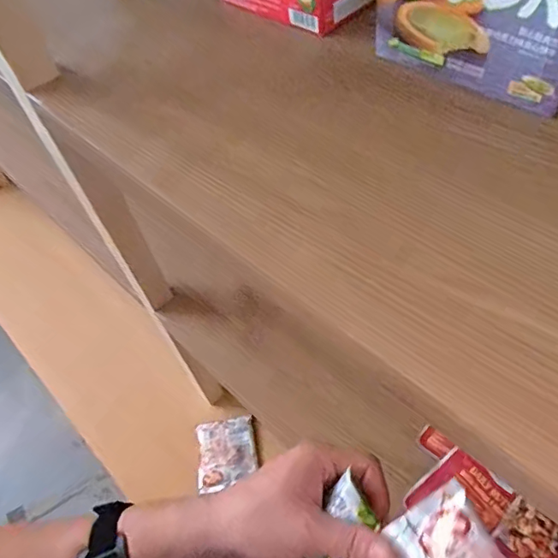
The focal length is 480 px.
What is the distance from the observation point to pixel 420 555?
0.319 meters

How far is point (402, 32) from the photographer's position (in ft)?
1.113

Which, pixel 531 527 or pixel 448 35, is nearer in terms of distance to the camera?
pixel 448 35

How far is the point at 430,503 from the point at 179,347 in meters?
0.627

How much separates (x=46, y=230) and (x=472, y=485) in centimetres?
134.0

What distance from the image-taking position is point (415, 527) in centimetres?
32.9

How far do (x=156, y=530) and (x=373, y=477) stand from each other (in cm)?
16.4

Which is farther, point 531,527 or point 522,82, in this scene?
point 531,527

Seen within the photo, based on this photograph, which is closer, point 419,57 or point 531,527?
point 419,57

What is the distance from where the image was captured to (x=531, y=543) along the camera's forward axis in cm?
43.9

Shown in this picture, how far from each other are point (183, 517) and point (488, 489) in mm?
299

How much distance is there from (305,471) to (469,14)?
338mm

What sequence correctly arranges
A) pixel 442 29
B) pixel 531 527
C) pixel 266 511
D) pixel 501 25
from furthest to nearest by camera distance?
pixel 531 527, pixel 266 511, pixel 442 29, pixel 501 25

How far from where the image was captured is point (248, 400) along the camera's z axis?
919 millimetres

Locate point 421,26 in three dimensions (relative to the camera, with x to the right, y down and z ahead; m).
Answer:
(0.102, -0.181, 0.325)

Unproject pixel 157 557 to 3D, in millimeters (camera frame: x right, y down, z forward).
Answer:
(-87, 199, 366)

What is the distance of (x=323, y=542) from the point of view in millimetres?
340

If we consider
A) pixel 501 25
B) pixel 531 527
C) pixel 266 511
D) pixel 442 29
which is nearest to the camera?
pixel 501 25

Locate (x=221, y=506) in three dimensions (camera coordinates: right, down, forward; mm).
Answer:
(-41, 165, 367)

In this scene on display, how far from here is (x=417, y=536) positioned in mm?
326

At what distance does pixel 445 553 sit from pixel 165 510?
199 mm

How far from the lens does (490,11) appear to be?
0.287m

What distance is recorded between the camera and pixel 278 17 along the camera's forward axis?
0.416 metres
